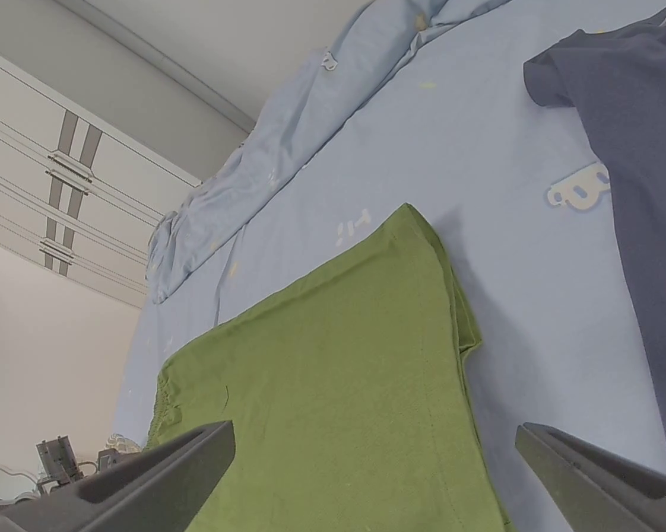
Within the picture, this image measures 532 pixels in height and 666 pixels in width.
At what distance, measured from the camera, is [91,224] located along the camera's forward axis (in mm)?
1450

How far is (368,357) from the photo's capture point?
0.689 feet

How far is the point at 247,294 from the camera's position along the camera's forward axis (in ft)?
1.535

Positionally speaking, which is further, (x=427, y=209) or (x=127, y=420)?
(x=127, y=420)

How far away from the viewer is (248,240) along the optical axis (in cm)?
56.9

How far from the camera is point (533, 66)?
20.9cm

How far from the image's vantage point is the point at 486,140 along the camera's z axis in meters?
0.248

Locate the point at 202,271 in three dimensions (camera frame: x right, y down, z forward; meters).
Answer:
(-0.312, 0.011, 0.718)

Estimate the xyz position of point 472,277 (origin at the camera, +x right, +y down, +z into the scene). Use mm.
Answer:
(98, 8, 204)

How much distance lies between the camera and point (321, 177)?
458 millimetres

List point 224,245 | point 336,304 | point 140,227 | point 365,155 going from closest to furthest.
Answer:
point 336,304, point 365,155, point 224,245, point 140,227

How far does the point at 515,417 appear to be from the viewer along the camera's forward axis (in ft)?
0.467

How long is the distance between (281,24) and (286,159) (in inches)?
41.81

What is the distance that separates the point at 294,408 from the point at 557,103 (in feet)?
1.091

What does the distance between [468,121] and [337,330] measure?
240mm

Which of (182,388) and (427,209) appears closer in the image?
(427,209)

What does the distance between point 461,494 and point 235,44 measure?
165.0cm

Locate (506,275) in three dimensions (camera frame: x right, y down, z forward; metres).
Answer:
(0.115, 0.006, 0.185)

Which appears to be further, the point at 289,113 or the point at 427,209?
the point at 289,113

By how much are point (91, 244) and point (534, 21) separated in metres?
2.134

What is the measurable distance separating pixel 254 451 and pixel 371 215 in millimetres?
257

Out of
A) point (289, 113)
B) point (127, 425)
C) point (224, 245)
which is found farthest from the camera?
point (127, 425)

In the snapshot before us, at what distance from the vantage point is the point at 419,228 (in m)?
0.217
